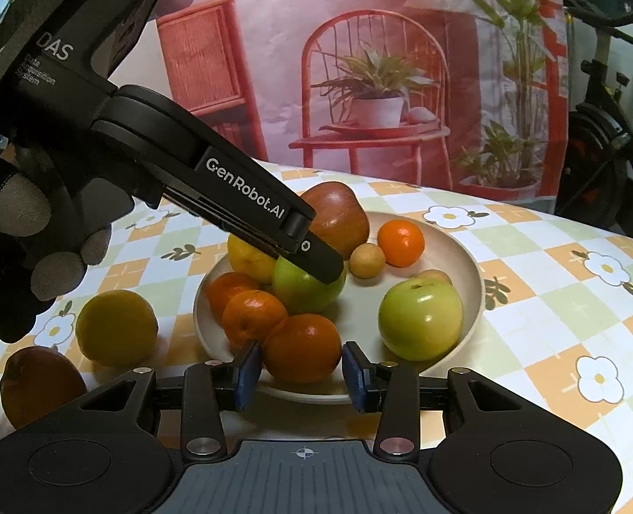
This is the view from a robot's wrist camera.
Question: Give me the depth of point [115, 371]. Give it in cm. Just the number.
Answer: 19.4

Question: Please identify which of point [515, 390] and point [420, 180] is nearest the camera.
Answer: point [515, 390]

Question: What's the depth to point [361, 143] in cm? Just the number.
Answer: 85.2

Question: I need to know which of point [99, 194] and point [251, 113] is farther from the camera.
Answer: point [251, 113]

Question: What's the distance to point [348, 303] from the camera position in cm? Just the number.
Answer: 22.5

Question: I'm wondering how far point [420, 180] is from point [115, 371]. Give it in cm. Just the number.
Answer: 91.0

